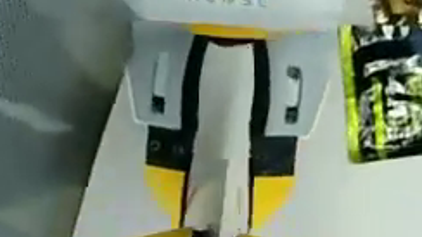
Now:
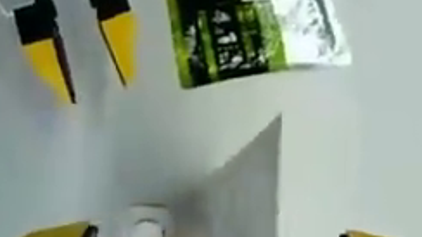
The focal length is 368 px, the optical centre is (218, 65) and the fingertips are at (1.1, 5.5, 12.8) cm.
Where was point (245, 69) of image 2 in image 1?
[409, 147]
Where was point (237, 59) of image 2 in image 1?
[404, 135]
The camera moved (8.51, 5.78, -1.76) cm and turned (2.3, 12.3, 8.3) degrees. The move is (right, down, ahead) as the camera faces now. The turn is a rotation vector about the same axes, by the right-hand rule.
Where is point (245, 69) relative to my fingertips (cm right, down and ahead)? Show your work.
Same point in image 1: (409, 147)
Lens distortion: too large to triangulate
Depth ≈ 31.4 cm
Right of the camera = (x - centre x) × depth / focal length = (245 - 218) × 31.4 / 368 = 2.3 cm
Down from the camera = (y - centre y) × depth / focal length = (69 - 65) × 31.4 / 368 = 0.3 cm
From the fingertips = (right, down, depth) - fingertips = (2.3, 0.3, 31.4) - (1.1, 5.5, 12.8) = (1.2, -5.2, 18.6) cm
Would closing now pinch that exact spot? no
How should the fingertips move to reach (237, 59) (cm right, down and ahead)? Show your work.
Same point in image 1: (404, 135)
Lens distortion: too large to triangulate
Depth ≈ 31.6 cm
Right of the camera = (x - centre x) × depth / focal length = (237 - 218) × 31.6 / 368 = 1.6 cm
Down from the camera = (y - centre y) × depth / focal length = (59 - 65) × 31.6 / 368 = -0.5 cm
From the fingertips = (right, down, depth) - fingertips = (1.6, -0.5, 31.6) - (1.1, 5.5, 12.8) = (0.5, -6.0, 18.8) cm
Would closing now pinch that exact spot? no
